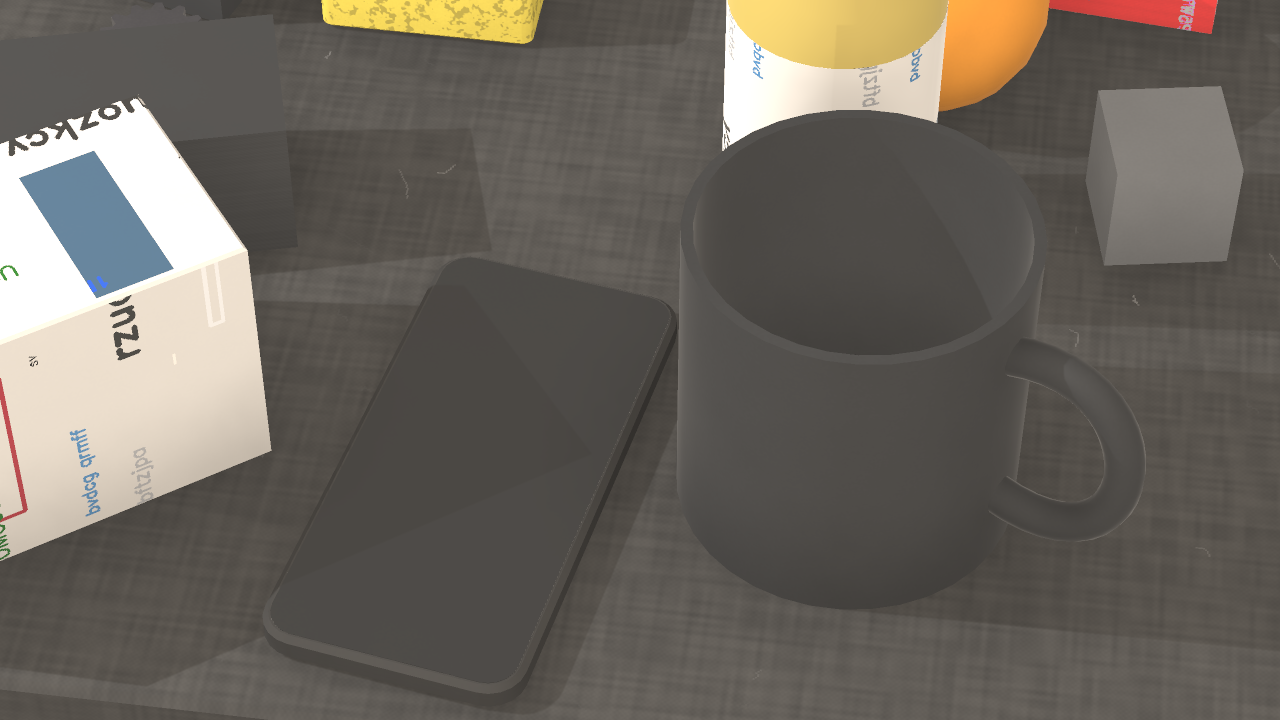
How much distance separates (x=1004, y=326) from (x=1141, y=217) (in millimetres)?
140

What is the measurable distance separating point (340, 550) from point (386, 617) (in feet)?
0.08

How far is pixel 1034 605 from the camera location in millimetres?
806

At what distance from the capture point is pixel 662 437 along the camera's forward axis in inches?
33.27

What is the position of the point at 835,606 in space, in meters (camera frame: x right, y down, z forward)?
(0.049, 0.062, 0.805)

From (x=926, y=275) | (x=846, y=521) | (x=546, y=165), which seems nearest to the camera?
(x=846, y=521)

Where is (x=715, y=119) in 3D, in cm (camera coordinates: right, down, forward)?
(2.2, -6.9, 93.1)

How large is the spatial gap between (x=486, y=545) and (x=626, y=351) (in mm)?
76

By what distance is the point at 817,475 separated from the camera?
30.34 inches

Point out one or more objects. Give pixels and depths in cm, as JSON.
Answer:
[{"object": "mug", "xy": [871, 433], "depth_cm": 75.8}, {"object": "block", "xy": [1163, 175], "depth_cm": 86.6}]

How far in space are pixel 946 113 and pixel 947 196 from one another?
0.422ft

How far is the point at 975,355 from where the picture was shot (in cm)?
75.0

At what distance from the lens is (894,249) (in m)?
0.83

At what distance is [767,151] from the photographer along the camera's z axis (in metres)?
0.80

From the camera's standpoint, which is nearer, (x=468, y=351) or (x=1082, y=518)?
(x=1082, y=518)

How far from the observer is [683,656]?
2.607 feet

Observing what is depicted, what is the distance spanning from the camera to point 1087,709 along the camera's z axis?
0.78 m

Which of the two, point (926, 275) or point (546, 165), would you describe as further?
point (546, 165)
